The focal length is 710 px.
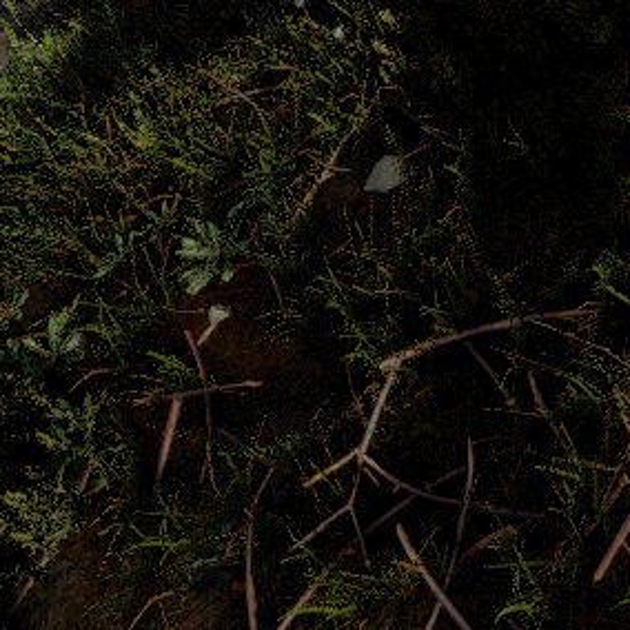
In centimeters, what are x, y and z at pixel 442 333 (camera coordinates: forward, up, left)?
(146, -3, -26)

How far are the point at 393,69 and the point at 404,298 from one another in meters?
0.65

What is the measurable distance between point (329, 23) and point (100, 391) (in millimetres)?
1329

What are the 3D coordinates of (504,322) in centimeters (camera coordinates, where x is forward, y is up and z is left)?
(133, -1, -36)

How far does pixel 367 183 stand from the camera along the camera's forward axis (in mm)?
1825

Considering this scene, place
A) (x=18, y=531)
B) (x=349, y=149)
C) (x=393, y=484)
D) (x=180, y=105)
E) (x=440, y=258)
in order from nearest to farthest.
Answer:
(x=393, y=484) → (x=440, y=258) → (x=18, y=531) → (x=349, y=149) → (x=180, y=105)

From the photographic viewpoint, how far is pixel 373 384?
4.56ft

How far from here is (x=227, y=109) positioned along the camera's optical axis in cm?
237

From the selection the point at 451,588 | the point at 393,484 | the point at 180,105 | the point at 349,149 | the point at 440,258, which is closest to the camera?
the point at 451,588

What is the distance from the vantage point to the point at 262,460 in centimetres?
155

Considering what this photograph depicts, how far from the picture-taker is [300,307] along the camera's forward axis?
1.76 metres

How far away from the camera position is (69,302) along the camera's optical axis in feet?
7.62

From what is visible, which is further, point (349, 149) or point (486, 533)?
point (349, 149)

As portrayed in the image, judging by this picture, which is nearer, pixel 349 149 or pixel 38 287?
pixel 349 149

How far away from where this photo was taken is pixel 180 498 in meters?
1.64

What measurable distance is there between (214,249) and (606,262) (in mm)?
1064

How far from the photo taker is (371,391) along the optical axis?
1.49 metres

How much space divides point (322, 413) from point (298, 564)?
0.93 ft

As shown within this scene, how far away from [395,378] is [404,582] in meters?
0.34

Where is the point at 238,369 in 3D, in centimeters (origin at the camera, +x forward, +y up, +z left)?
(176, -11, 17)

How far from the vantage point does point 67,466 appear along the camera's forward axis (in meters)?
1.93

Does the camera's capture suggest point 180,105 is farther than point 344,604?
Yes

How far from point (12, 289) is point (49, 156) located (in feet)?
1.93
